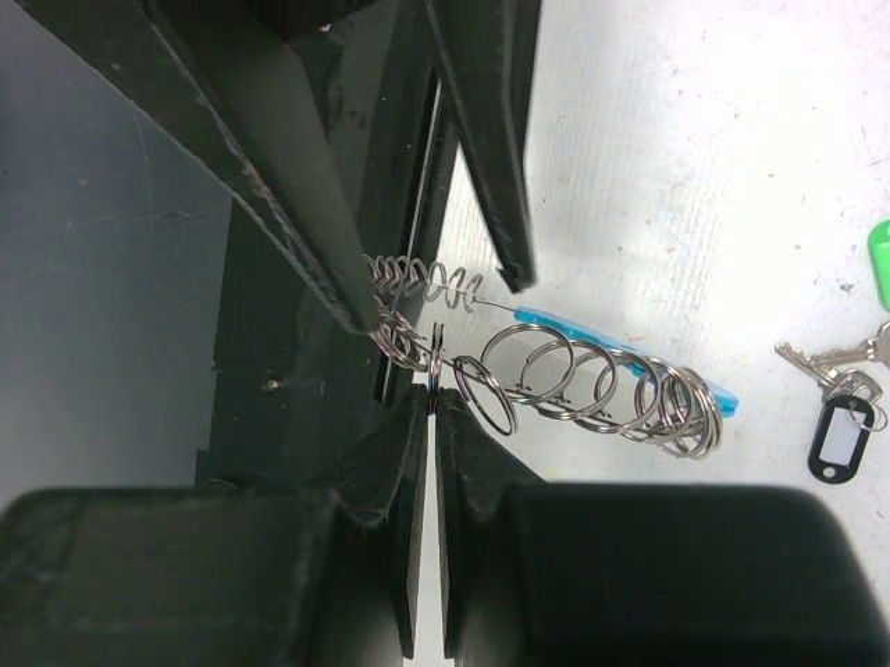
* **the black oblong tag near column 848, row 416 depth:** 11.0 in.
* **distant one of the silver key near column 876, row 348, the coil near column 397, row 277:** The coil.
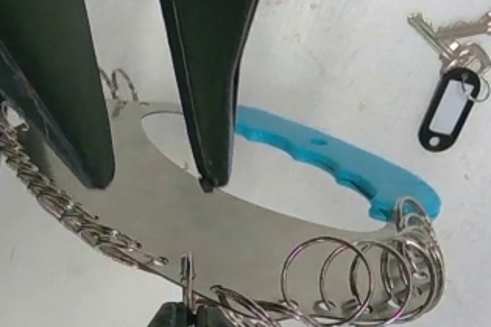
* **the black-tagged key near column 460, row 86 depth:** 13.2 in.
